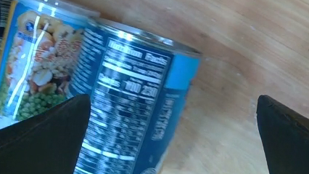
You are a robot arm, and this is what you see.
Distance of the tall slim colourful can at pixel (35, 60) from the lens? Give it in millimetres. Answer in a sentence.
The depth is 195 millimeters.

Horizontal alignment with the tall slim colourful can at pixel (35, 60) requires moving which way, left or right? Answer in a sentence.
It's left for the tall slim colourful can at pixel (35, 60).

